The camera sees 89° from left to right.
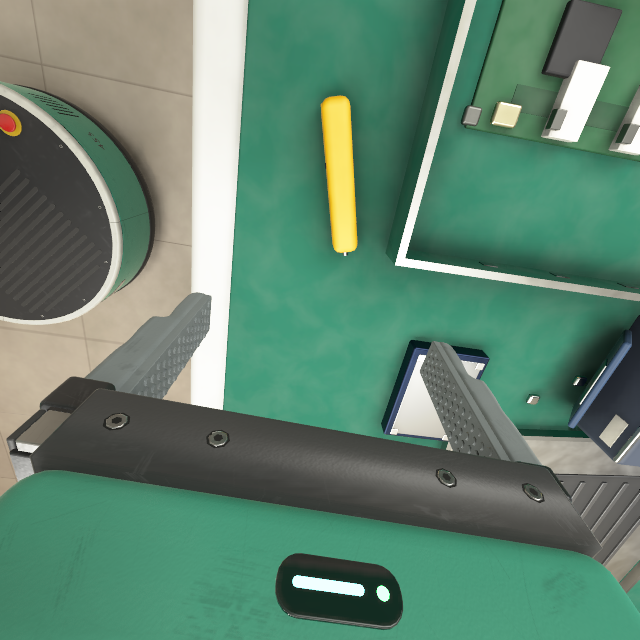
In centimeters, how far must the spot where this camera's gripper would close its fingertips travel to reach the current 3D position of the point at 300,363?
26.8

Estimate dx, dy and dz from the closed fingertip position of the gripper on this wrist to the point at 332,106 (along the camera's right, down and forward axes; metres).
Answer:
(0.010, -0.194, 0.118)

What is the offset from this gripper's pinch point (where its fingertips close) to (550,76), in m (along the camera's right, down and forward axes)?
(0.207, -0.227, 0.128)

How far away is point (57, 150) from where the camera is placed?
2.322 feet

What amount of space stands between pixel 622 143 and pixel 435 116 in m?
0.19

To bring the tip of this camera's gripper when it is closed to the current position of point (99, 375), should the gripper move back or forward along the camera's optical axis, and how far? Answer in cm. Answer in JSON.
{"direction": "back", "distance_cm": 7.1}

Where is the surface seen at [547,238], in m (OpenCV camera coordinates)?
(0.254, -0.091, 0.362)

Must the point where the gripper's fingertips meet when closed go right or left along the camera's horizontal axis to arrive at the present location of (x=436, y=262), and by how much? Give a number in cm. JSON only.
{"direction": "right", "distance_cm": 11.7}

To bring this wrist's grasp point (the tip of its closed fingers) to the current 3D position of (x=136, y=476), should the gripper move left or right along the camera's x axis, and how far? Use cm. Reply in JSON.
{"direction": "left", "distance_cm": 3.3}

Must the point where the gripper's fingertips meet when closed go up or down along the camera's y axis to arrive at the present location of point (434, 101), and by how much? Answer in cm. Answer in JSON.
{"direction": "up", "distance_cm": 19.1}

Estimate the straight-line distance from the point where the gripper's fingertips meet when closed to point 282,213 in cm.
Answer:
21.8

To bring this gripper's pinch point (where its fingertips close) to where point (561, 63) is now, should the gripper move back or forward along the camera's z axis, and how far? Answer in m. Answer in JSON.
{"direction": "forward", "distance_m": 0.117}

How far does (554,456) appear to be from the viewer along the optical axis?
20.33 inches

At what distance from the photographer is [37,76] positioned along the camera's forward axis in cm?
86.5

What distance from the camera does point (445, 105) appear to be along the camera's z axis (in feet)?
0.87

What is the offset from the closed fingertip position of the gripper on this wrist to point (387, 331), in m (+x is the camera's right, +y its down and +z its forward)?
(0.085, 0.007, 0.245)

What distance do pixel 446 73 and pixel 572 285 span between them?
24.2 cm

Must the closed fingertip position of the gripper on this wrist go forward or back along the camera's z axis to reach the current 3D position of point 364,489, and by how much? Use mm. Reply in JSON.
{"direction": "back", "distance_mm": 100}

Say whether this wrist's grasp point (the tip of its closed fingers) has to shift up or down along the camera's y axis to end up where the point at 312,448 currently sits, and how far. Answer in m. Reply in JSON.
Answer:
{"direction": "down", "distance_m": 0.020}

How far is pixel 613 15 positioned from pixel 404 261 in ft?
0.84
